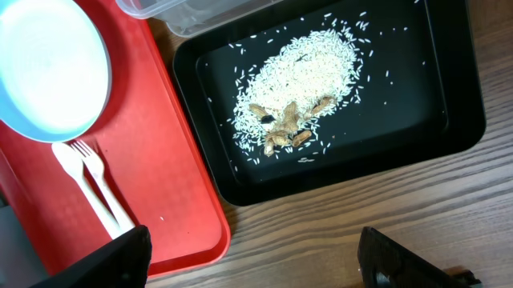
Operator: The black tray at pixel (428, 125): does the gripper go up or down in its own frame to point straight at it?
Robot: Down.
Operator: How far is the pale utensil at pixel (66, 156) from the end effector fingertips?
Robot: Around 35.1 centimetres.
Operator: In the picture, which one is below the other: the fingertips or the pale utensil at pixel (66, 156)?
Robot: The fingertips.
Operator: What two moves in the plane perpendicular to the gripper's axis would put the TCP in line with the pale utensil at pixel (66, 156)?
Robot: Left by 25.0 centimetres, down by 8.7 centimetres.
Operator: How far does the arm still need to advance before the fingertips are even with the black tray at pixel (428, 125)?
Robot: Around 19.3 centimetres.
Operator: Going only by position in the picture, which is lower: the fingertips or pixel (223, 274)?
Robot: Pixel (223, 274).
